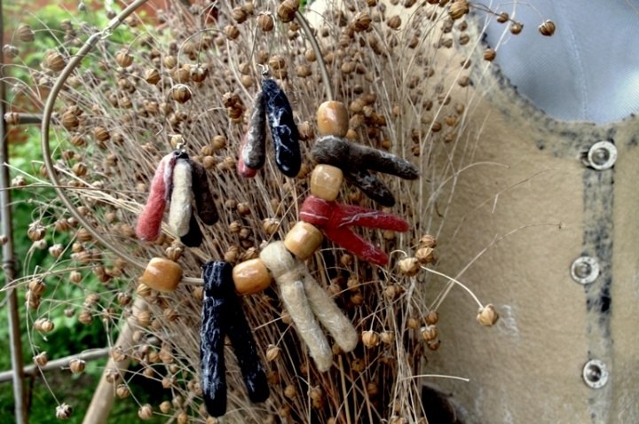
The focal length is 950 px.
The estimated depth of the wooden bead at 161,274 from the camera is 15 inches.
